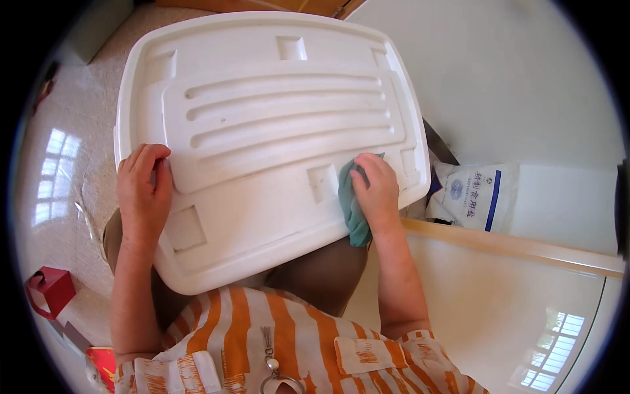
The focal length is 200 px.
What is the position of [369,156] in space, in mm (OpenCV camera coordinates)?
(73, -87, 319)

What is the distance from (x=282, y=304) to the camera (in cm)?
24.7

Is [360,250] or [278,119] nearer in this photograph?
[278,119]

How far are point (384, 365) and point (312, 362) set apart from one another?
0.241 ft

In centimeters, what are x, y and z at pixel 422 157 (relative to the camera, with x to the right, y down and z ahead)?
(23.1, -12.4, 42.6)

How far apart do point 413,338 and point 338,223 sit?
22.4 cm

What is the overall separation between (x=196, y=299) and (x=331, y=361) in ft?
0.796

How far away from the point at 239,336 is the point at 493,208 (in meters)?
1.085

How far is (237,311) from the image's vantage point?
0.215m

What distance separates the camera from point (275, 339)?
0.162m

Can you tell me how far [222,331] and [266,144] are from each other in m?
0.245

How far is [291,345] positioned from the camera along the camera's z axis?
16.2cm

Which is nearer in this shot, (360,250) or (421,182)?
(360,250)

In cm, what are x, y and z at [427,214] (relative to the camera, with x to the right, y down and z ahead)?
(57.5, 2.5, 102.7)

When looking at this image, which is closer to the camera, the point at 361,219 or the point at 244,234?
the point at 244,234

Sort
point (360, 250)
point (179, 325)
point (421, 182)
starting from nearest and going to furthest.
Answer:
point (179, 325) < point (360, 250) < point (421, 182)

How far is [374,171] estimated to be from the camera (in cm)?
30.1

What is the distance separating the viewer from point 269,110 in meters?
0.263

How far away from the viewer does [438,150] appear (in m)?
0.988

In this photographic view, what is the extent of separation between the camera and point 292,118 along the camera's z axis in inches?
11.24

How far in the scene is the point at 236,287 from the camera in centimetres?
26.8

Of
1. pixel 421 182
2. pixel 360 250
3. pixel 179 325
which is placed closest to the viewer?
pixel 179 325

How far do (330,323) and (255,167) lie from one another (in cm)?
22.6
